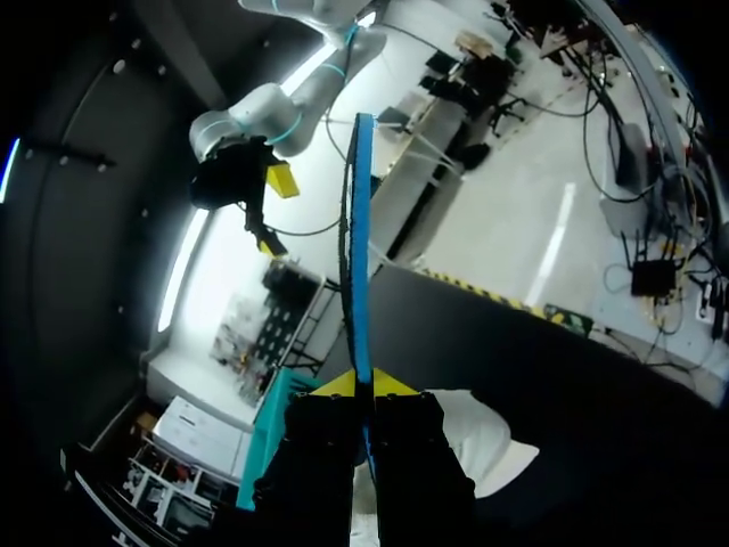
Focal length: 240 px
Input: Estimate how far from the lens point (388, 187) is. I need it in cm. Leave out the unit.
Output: 308.8
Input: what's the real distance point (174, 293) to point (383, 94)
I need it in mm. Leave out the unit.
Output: 4048
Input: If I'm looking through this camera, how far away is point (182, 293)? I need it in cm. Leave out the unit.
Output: 283.0
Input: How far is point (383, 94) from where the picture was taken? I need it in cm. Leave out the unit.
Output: 274.6
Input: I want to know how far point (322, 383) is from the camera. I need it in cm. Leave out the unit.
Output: 64.0
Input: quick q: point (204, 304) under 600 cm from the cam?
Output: Yes.
